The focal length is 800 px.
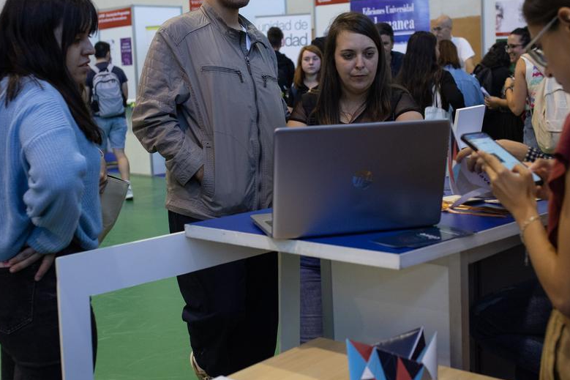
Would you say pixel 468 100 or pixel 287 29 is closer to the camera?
pixel 468 100

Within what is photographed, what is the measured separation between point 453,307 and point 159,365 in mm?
2064

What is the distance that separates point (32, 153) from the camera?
168cm

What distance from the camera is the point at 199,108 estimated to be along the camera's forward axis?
8.11 feet

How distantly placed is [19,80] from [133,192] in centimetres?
648

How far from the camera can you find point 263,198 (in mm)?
2524

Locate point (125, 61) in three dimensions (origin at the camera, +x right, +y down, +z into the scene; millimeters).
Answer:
(-1970, -1586, 9956)

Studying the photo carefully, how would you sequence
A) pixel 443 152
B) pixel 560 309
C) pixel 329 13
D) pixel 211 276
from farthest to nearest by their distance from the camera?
pixel 329 13 → pixel 211 276 → pixel 443 152 → pixel 560 309

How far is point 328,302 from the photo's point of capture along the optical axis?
1983 mm

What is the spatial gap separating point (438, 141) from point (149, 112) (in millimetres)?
1076

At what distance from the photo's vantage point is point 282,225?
62.7 inches

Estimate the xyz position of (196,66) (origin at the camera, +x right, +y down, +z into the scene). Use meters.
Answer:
(-0.27, -0.37, 2.44)

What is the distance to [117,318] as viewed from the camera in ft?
13.6

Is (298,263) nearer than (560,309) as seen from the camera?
No

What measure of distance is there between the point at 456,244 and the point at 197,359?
1.29 m

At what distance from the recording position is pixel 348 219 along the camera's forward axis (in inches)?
64.8

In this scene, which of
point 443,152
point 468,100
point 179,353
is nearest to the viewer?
point 443,152

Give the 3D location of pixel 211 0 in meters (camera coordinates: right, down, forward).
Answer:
(-0.23, -0.60, 2.51)

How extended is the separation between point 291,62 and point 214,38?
4.84 m

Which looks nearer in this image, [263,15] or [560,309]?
[560,309]

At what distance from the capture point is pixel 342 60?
2534 millimetres

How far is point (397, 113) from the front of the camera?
2573 mm

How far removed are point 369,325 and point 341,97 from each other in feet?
3.15
